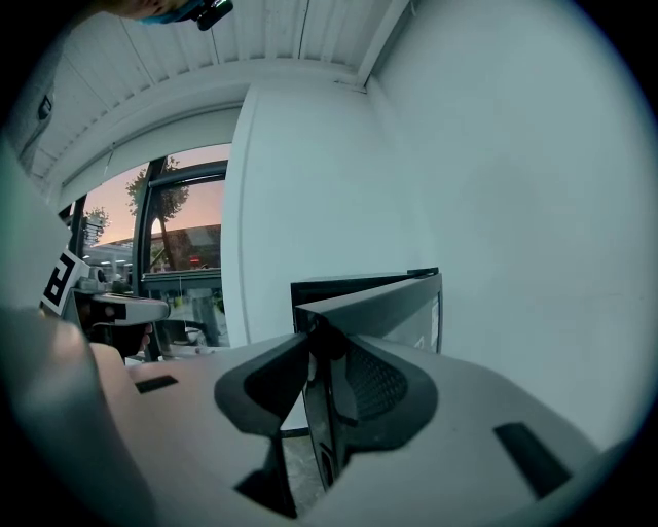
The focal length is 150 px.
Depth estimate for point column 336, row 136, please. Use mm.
I'd estimate 858 millimetres.
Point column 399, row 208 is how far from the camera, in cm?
The depth is 87.6 centimetres.
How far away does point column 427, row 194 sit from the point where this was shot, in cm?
Looks like 71.3 centimetres.
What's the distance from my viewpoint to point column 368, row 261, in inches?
I'd estimate 32.2 inches.
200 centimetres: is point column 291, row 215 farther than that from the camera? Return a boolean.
false
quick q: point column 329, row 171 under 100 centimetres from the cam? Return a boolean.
true
